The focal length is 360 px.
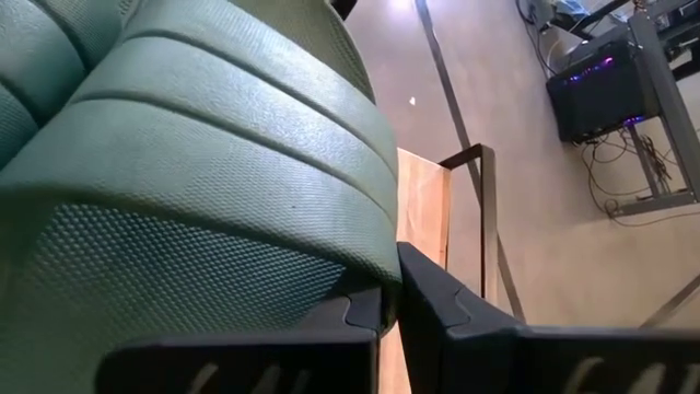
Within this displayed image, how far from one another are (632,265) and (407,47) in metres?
2.259

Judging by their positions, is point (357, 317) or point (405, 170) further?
point (405, 170)

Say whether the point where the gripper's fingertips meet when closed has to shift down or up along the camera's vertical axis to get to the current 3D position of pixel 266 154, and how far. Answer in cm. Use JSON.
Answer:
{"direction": "up", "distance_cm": 2.8}

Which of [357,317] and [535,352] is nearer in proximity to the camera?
[535,352]

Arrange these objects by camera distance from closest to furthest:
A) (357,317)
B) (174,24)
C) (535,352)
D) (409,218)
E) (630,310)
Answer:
(535,352) → (357,317) → (174,24) → (409,218) → (630,310)

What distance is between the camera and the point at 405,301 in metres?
0.084

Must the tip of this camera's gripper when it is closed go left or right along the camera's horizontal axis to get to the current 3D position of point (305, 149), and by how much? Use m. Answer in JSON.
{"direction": "left", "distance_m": 0.023}

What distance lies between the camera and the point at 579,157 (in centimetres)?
257.1

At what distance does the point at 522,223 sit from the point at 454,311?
2164 millimetres

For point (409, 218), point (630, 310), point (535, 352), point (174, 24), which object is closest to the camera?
point (535, 352)

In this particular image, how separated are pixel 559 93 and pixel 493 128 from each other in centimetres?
82.2

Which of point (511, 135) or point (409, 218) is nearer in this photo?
point (409, 218)

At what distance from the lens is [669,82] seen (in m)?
2.135

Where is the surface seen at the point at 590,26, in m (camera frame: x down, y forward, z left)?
(-1.353, 2.781, -1.849)

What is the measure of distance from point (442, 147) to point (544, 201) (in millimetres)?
855

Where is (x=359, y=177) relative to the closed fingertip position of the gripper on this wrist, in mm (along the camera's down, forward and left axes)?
(-24, -13, 10)

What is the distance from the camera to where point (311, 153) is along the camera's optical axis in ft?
0.289

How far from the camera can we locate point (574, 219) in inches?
91.62

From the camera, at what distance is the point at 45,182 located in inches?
2.52

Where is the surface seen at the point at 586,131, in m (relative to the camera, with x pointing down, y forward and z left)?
(-0.452, 2.404, -1.573)

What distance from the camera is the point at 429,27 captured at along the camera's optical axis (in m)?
2.066

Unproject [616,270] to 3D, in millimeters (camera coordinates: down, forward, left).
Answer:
(498, 2422, -1790)

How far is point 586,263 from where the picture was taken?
225.6 centimetres

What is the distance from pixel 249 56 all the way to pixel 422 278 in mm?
69

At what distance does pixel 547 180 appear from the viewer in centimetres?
227.9

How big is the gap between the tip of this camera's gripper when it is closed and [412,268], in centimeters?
2.3

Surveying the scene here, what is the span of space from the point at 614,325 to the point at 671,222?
1566 mm
